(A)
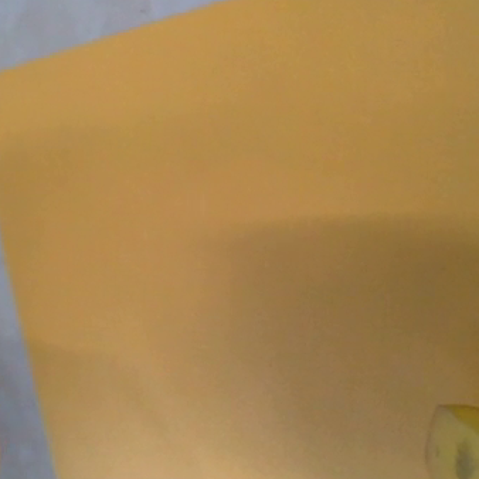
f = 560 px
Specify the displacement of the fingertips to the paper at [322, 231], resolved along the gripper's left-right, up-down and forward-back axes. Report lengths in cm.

right 2.2, up 2.3, forward 2.9

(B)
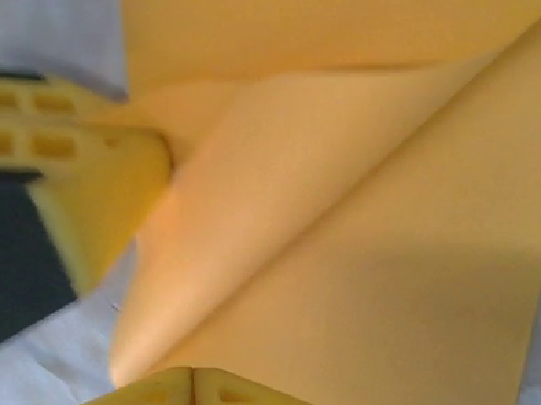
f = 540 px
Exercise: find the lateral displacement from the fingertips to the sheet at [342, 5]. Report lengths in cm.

right 2.9

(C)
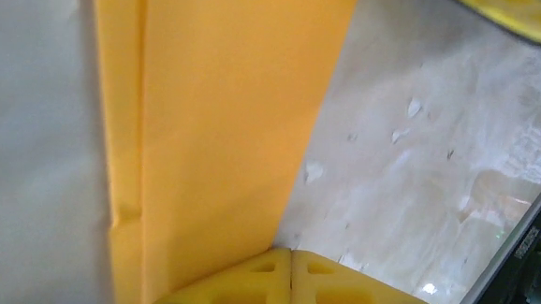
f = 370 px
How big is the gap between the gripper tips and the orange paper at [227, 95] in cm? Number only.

4.9

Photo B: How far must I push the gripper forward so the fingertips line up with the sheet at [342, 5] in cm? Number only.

4.0

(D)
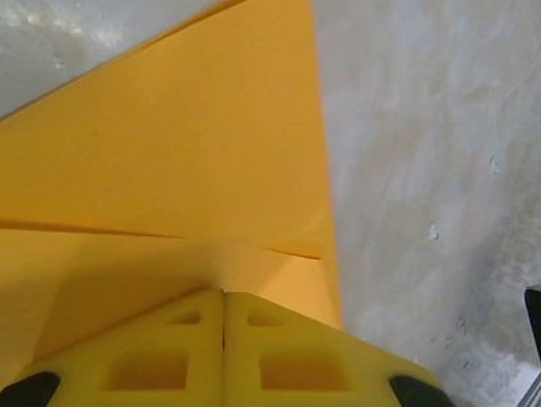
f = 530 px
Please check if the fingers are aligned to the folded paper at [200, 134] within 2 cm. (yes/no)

no

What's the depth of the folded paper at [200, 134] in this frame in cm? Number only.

8.2

